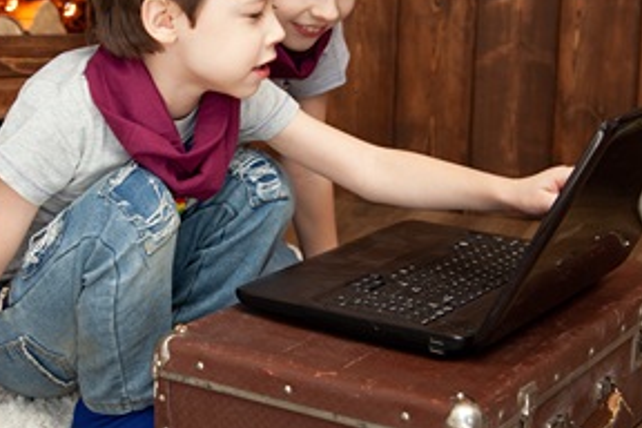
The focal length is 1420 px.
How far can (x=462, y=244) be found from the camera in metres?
1.78

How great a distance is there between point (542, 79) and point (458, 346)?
4.83 ft

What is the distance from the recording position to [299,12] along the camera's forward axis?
194 centimetres

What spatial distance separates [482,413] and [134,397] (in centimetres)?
48

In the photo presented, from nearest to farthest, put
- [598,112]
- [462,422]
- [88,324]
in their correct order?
[462,422]
[88,324]
[598,112]

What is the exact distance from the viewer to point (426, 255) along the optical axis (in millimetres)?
1718

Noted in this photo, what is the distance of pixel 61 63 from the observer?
1.63m

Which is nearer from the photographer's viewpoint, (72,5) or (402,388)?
(402,388)

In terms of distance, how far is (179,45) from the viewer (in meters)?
1.58

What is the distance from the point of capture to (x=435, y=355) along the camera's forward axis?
4.66 ft

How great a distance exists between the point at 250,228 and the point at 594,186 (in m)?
0.52

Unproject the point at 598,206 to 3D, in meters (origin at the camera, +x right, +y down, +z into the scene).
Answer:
(0.28, -0.01, 1.44)

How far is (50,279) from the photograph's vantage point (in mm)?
1561

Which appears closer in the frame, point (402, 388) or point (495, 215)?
point (402, 388)

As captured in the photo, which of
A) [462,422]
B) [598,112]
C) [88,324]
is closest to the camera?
[462,422]

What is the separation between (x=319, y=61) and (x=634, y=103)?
831 millimetres

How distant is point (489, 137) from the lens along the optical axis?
9.35ft

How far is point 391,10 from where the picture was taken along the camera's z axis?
287 cm

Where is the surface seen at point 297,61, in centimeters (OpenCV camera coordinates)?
(-3, -22, 207)

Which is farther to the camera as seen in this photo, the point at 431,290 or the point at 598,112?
the point at 598,112

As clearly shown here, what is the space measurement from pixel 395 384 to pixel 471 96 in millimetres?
1576

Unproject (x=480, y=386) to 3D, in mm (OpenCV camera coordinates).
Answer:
(148, 161, 1345)

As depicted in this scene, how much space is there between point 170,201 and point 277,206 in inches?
9.3
